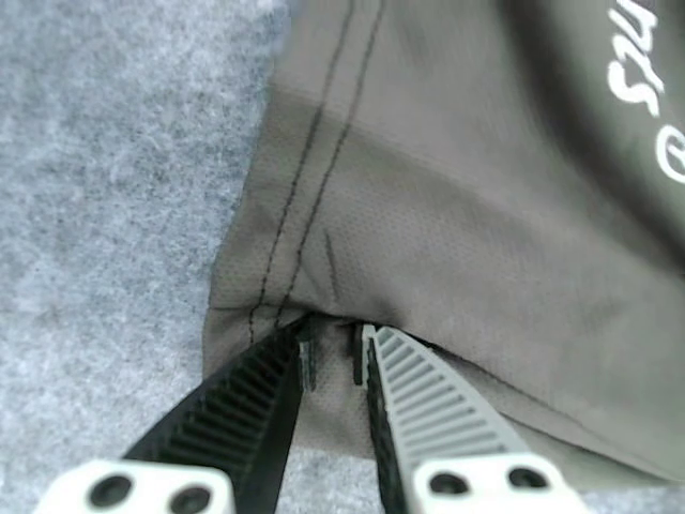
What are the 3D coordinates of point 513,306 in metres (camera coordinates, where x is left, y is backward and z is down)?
(-0.045, -0.124, 0.014)

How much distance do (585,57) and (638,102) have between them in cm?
1.7

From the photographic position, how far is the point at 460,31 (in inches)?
4.23

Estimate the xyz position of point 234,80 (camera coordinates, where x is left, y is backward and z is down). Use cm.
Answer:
(2.2, -10.9, -3.8)

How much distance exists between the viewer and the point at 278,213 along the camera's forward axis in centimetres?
11.2

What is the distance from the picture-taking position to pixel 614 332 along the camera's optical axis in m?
0.128

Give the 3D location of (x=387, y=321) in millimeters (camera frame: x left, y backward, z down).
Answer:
(-13, -121, 17)

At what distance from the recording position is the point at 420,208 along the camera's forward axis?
0.113 m

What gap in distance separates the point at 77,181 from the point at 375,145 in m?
0.068

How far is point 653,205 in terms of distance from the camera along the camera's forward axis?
119 millimetres

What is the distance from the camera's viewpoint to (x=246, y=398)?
98mm

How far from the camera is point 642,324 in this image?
0.128 meters

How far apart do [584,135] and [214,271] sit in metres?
0.093

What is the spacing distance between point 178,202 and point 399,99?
56mm

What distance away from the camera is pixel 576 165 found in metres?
0.118

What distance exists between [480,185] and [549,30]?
0.118ft

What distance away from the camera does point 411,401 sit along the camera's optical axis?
9.4 cm

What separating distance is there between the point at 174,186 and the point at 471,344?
0.269 feet
